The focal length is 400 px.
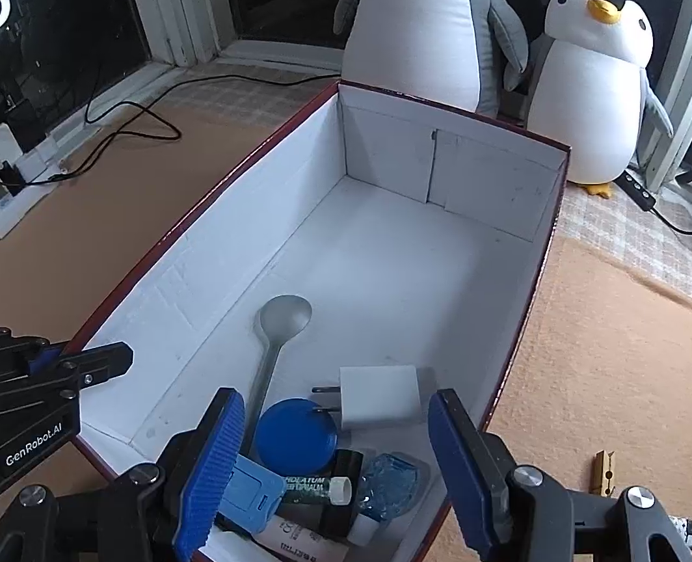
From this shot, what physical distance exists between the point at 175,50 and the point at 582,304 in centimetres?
69.4

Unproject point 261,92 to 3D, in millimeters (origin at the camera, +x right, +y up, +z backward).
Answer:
(-115, 261, -503)

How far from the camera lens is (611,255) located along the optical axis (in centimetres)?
31.0

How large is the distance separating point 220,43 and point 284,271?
0.514 metres

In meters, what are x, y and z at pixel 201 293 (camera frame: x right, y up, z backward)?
(-0.097, -0.008, -0.256)

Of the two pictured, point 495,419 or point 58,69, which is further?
point 58,69

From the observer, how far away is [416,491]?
0.672 ft

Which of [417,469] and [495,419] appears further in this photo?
[495,419]

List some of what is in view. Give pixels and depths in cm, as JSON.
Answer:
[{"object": "wooden clothespin", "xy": [605, 474], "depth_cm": 19.9}]

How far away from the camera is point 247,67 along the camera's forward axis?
558 millimetres

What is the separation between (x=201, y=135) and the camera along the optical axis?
1.459ft

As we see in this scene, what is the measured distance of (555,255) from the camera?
312mm

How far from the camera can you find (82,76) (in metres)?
0.474

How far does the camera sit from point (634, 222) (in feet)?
1.109

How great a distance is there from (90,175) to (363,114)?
0.356 metres

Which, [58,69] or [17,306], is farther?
[58,69]

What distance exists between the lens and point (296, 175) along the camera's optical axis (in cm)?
29.8

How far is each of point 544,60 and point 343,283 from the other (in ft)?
0.940
